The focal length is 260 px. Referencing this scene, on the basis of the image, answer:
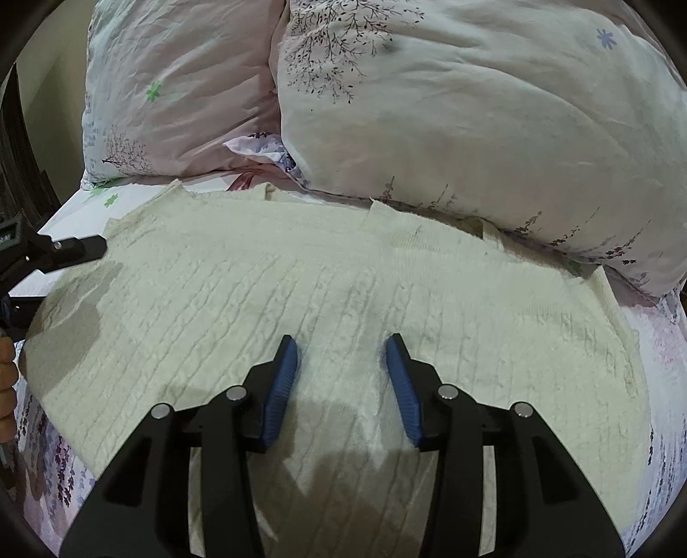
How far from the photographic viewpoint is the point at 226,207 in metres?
0.19

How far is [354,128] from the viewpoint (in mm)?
162

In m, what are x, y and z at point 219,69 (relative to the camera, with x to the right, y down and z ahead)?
(-0.118, -0.203, 0.172)

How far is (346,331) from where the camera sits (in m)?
0.12

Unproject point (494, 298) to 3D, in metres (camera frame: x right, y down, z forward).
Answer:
(0.090, 0.010, 0.137)

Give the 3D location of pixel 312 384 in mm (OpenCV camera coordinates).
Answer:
(-12, 44, 105)

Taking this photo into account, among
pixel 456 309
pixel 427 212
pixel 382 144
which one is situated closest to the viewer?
pixel 456 309

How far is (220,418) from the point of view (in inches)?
2.50

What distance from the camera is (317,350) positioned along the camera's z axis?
0.12 meters

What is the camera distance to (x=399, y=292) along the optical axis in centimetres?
13.9

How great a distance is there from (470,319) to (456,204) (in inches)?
3.73

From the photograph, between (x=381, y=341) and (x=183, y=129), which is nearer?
(x=381, y=341)

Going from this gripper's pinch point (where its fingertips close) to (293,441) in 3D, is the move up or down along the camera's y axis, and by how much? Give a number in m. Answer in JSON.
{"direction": "down", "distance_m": 0.026}

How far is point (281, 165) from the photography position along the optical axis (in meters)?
0.21

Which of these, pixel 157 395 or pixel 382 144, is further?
pixel 382 144

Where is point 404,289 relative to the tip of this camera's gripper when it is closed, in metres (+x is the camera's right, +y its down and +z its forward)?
(0.033, -0.031, 0.011)

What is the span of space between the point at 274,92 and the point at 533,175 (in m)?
0.25

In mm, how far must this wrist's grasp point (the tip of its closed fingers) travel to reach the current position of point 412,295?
47

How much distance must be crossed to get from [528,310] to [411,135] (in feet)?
0.43

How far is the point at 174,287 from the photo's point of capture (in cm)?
13.6

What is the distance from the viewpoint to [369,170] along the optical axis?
0.18m

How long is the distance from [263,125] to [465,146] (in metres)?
0.21

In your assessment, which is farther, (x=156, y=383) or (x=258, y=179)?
(x=258, y=179)

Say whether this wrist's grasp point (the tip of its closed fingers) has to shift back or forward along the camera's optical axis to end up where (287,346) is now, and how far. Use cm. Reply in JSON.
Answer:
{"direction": "back", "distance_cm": 2.5}

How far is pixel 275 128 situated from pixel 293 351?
0.24 metres

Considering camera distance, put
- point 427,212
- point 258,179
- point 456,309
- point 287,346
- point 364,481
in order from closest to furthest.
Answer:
1. point 364,481
2. point 287,346
3. point 456,309
4. point 427,212
5. point 258,179

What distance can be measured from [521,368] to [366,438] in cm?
8.6
